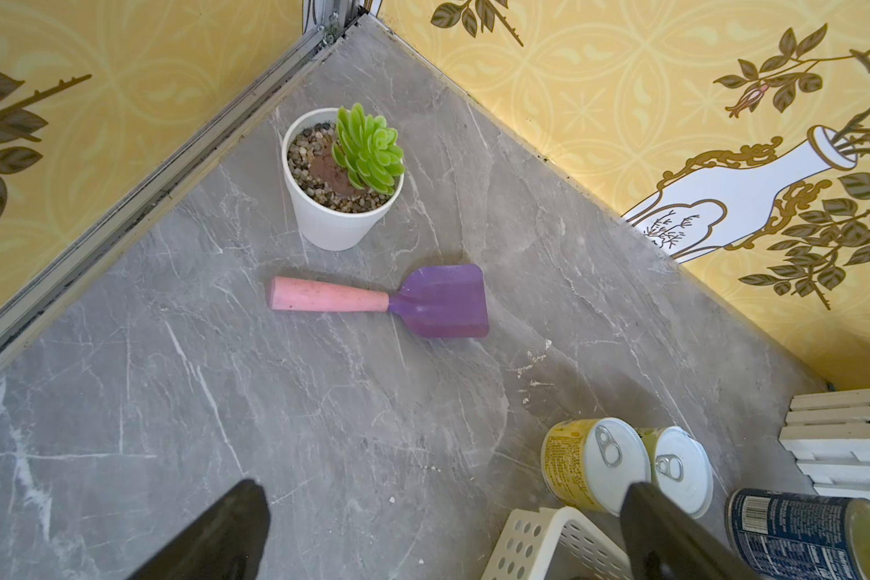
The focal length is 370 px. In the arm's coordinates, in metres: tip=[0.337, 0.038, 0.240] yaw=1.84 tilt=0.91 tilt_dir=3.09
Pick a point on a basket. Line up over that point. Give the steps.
Basket: at (549, 546)
Going straight down, the gripper lands at: (327, 465)
Offset right in the image: about 0.146 m
Offset up in the image: about -0.049 m
Image right, in the arm's axes = (cos(yaw), sin(yaw)) = (cos(1.84), sin(1.84)) = (-0.266, 0.964)
Image up, in the arm's axes = (-sin(yaw), cos(yaw)) = (-0.964, -0.266)
Move = offset right * image right + offset up * image up = 0.146 * (-0.266, 0.964) + (-0.049) * (-0.964, -0.266) = (0.008, 0.154) m
New position = tip + move = (0.337, 0.038) + (0.008, 0.154) = (0.345, 0.192) m
Distance to move = sqrt(0.008^2 + 0.154^2) = 0.154 m
Already lined up (within 0.02 m)? 0.154 >= 0.02, so no
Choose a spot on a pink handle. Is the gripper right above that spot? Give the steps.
Pink handle: at (292, 294)
Going straight down, the gripper lands at: (327, 465)
Offset right in the image: about -0.044 m
Offset up in the image: about 0.119 m
Image right, in the arm's axes = (cos(yaw), sin(yaw)) = (cos(1.84), sin(1.84)) = (-0.266, 0.964)
Image up, in the arm's axes = (-sin(yaw), cos(yaw)) = (-0.964, -0.266)
Move = offset right * image right + offset up * image up = -0.044 * (-0.266, 0.964) + 0.119 * (-0.964, -0.266) = (-0.103, -0.074) m
New position = tip + move = (0.337, 0.038) + (-0.103, -0.074) = (0.234, -0.036) m
Distance to move = sqrt((-0.103)^2 + (-0.074)^2) = 0.127 m
Lined up (within 0.02 m)? 0.127 >= 0.02, so no
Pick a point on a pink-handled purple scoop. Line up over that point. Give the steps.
Pink-handled purple scoop: at (441, 306)
Going straight down, the gripper lands at: (327, 465)
Offset right in the image: about 0.093 m
Offset up in the image: about 0.133 m
Image right, in the arm's axes = (cos(yaw), sin(yaw)) = (cos(1.84), sin(1.84)) = (-0.266, 0.964)
Image up, in the arm's axes = (-sin(yaw), cos(yaw)) = (-0.964, -0.266)
Move = offset right * image right + offset up * image up = 0.093 * (-0.266, 0.964) + 0.133 * (-0.964, -0.266) = (-0.153, 0.054) m
New position = tip + move = (0.337, 0.038) + (-0.153, 0.054) = (0.184, 0.092) m
Distance to move = sqrt((-0.153)^2 + 0.054^2) = 0.162 m
Already lined up (within 0.02 m)? 0.162 >= 0.02, so no
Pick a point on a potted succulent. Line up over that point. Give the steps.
Potted succulent: at (325, 189)
Going straight down, the gripper lands at: (327, 465)
Offset right in the image: about -0.030 m
Offset up in the image: about 0.185 m
Image right, in the arm's axes = (cos(yaw), sin(yaw)) = (cos(1.84), sin(1.84)) = (-0.266, 0.964)
Image up, in the arm's axes = (-sin(yaw), cos(yaw)) = (-0.964, -0.266)
Move = offset right * image right + offset up * image up = -0.030 * (-0.266, 0.964) + 0.185 * (-0.964, -0.266) = (-0.170, -0.078) m
New position = tip + move = (0.337, 0.038) + (-0.170, -0.078) = (0.167, -0.040) m
Distance to move = sqrt((-0.170)^2 + (-0.078)^2) = 0.187 m
Already lined up (within 0.02 m)? 0.187 >= 0.02, so no
